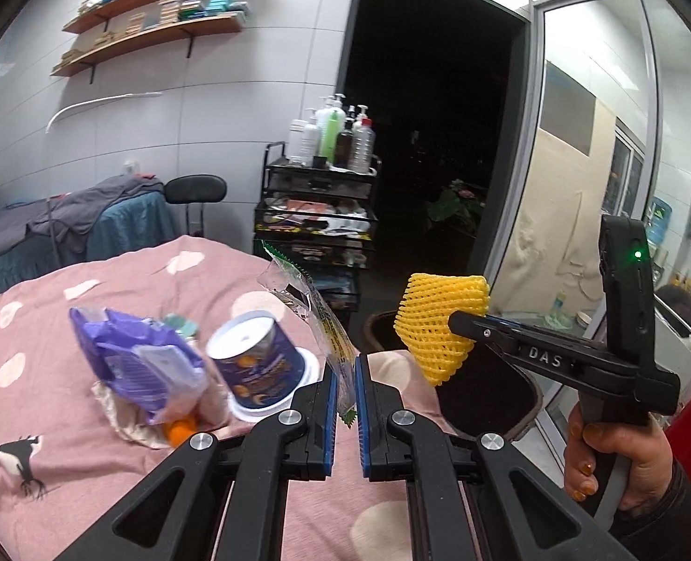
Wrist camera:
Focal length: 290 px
Q1. I'd like the distance from the camera to pixel (477, 462).
A1. 60 millimeters

Q2. From the camera, how far is the crumpled purple pack?
A2. 152 millimeters

Q3. Let me know the depth of the orange scrap.
A3. 172 millimeters

